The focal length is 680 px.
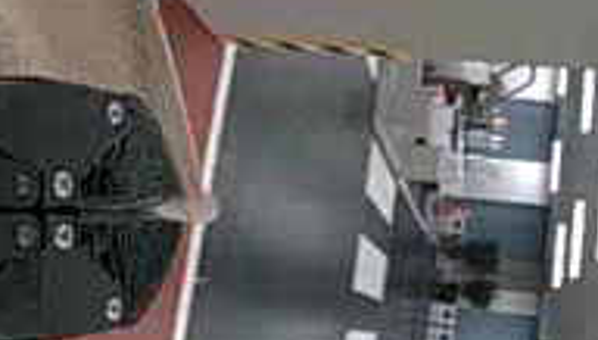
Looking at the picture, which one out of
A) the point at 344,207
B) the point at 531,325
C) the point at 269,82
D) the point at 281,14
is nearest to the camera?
the point at 281,14

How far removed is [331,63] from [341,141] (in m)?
0.729

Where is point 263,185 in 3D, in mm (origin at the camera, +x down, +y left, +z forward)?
(88, 178, 3753)

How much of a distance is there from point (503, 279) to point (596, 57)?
1246.7 cm

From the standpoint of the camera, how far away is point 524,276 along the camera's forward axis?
550.78 inches

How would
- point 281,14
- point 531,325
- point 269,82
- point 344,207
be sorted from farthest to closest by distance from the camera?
point 531,325 → point 344,207 → point 269,82 → point 281,14

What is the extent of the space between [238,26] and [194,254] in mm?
965

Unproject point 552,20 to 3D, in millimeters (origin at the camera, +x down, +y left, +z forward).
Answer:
(-507, -856, 2204)

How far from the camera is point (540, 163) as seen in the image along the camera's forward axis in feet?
45.546

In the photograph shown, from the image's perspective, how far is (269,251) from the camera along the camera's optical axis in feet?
12.996

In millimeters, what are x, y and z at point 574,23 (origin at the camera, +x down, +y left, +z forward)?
(-497, -928, 2190)

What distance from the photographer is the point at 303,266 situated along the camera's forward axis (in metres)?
4.682

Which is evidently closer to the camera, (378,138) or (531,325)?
(378,138)

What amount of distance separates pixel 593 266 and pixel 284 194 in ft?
19.693

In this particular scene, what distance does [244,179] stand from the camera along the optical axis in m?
3.474

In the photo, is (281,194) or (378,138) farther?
(378,138)

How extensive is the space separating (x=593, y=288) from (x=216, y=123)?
698.2cm

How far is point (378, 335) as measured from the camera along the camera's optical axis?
817.5cm

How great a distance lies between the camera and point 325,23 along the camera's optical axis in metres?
2.572

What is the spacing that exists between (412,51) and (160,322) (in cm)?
145.3

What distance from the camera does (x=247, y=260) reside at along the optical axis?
3.599 m

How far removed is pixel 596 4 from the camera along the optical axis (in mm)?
2063

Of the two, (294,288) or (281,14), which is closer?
(281,14)
